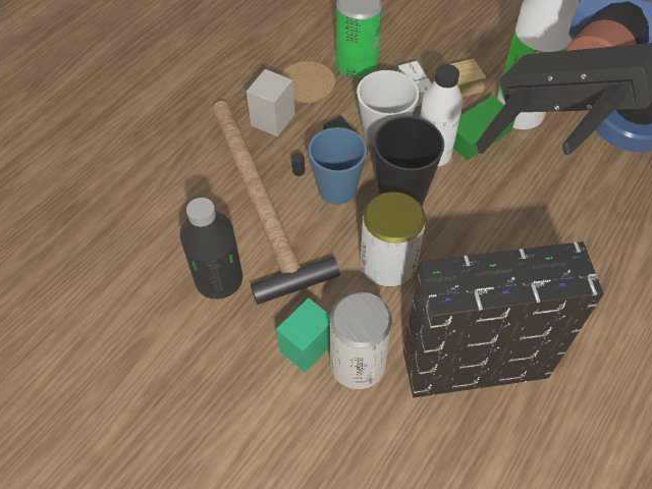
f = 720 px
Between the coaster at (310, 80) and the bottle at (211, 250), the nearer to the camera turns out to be the bottle.
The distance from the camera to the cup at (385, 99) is 103.8 centimetres.
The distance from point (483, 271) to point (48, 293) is 55.0 centimetres.
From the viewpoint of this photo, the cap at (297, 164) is 98.8 centimetres away.
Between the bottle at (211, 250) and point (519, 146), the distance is 49.2 centimetres.
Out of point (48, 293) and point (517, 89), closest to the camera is point (517, 89).
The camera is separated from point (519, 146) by 103.7 centimetres.
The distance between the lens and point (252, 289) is 89.4 centimetres.
